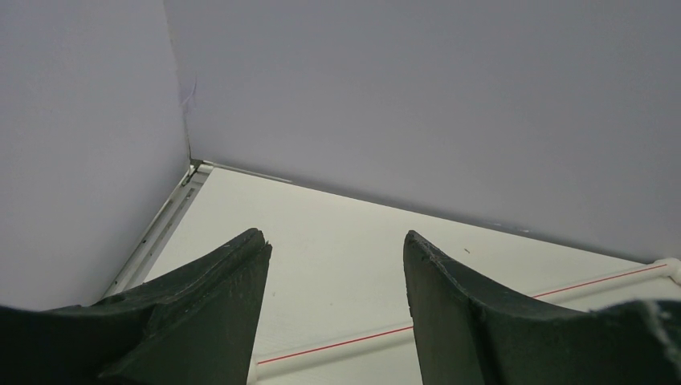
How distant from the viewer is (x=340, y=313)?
0.537 metres

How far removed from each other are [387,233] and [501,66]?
0.338m

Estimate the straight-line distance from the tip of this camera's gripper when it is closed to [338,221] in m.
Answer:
0.513

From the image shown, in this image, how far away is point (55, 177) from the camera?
1.259 feet

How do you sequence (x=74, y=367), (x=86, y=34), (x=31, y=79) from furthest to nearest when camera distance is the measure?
1. (x=86, y=34)
2. (x=31, y=79)
3. (x=74, y=367)

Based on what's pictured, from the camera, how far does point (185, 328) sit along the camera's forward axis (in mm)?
75

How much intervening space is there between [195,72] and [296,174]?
0.851 feet

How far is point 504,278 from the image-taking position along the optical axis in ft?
2.081

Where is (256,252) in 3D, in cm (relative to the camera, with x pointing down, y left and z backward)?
(2.1, 3.3, -13.0)

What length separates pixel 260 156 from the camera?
69.3 cm

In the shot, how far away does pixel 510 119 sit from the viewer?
1.830ft

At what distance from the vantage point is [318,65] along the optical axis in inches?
21.38

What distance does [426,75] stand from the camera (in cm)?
52.8

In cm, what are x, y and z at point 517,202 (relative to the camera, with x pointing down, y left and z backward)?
(1.1, -33.6, -67.7)

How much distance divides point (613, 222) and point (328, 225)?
56.1cm

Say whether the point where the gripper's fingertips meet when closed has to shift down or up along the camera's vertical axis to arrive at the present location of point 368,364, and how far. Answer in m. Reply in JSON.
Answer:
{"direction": "down", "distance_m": 0.221}

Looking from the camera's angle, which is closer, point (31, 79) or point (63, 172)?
point (31, 79)

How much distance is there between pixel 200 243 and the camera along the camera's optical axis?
0.580 meters

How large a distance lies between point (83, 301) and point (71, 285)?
41 mm

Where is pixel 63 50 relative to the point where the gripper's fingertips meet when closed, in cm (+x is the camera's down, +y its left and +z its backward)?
(-16.8, 28.7, -20.8)

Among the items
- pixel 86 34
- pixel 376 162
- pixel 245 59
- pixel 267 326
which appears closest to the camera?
pixel 86 34

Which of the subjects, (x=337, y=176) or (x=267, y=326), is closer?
(x=267, y=326)

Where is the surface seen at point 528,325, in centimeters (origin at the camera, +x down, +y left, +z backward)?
(1.7, -2.4, -4.5)

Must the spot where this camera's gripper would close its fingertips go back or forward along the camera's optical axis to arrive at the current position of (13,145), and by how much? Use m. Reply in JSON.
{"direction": "forward", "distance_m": 0.177}

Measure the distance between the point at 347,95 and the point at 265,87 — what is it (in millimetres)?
139

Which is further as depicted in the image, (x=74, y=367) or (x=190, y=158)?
(x=190, y=158)

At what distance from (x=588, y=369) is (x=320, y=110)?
589 mm
